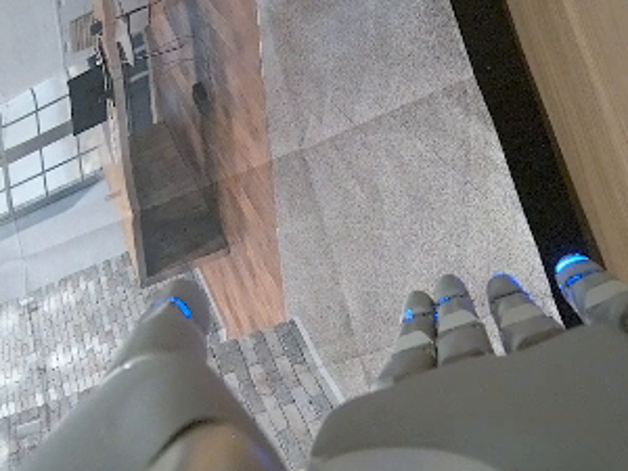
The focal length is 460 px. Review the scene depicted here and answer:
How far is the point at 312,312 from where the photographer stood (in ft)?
1.613

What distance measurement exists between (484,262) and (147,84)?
0.453m

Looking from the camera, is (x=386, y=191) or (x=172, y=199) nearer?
(x=386, y=191)

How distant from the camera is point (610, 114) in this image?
32.2 centimetres

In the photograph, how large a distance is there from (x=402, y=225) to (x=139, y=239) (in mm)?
319

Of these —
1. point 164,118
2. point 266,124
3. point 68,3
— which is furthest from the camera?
point 68,3

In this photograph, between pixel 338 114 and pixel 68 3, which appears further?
pixel 68 3

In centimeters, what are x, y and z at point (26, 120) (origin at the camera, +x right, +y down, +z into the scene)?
(-39.1, -14.4, 66.0)

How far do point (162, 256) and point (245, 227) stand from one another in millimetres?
111

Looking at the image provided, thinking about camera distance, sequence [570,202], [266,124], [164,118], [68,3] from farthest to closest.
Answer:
[68,3], [164,118], [266,124], [570,202]

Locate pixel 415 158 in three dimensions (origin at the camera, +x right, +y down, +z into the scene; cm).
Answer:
(10.7, -7.4, 47.8)

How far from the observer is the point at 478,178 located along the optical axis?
45.4cm

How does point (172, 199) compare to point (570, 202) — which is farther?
point (172, 199)

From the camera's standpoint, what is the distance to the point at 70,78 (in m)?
0.644

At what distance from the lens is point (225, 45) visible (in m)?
0.571

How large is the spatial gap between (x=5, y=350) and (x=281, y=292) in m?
0.388

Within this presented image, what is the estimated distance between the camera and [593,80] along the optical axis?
1.103 ft

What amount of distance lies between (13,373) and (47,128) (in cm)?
29.6

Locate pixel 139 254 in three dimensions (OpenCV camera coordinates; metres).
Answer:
(-0.209, 0.021, 0.571)

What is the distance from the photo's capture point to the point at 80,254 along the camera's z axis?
60.0 cm

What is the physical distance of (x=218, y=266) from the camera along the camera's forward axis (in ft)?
1.755

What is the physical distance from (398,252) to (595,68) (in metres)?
0.225

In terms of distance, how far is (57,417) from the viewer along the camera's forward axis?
58.3 centimetres
